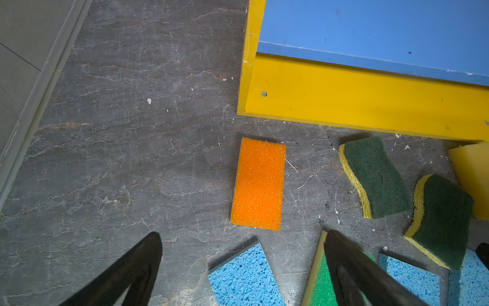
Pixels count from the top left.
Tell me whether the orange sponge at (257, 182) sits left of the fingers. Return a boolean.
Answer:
False
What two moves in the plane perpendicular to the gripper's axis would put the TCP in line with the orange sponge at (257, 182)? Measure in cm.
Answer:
Right by 1.9 centimetres and down by 6.4 centimetres.
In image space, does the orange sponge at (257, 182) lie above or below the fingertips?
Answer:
Above.
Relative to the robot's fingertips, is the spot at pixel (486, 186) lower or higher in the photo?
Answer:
Higher.
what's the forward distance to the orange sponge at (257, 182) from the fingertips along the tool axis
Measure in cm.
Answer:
13.2 centimetres.
